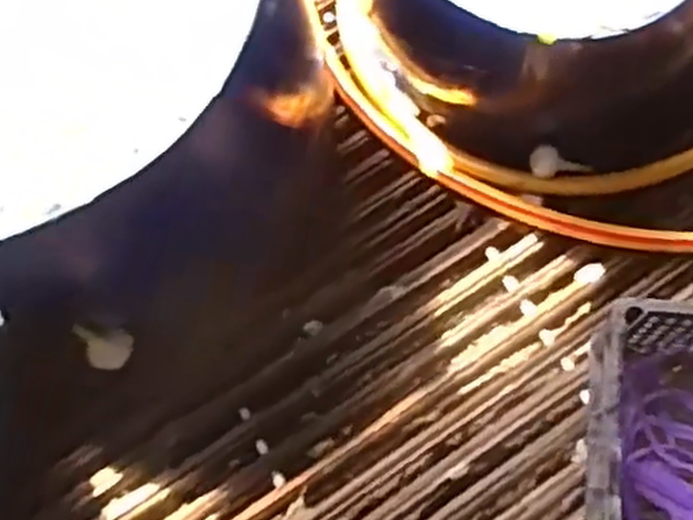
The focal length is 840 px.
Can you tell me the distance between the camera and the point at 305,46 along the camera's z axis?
3.397 ft

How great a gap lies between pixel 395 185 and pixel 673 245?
406mm

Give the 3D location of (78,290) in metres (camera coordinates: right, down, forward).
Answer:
(-0.343, 0.032, 1.179)

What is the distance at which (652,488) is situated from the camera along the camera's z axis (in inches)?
40.40

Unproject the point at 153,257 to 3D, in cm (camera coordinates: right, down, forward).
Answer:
(-24.5, -0.9, 115.2)

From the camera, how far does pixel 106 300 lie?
46.80 inches

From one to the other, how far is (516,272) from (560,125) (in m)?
0.216

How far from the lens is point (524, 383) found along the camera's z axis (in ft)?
3.824

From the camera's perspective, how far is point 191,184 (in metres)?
1.089

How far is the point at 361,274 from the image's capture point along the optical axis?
4.000 feet

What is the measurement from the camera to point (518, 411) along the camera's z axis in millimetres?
1158

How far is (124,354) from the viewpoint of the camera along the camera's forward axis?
1.206 metres

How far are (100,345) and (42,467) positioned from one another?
169mm

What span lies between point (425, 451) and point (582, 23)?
24.28 inches

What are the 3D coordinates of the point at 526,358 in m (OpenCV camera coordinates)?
(0.252, 0.133, 1.175)

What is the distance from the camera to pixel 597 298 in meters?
1.191

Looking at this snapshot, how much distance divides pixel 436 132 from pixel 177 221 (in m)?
0.384
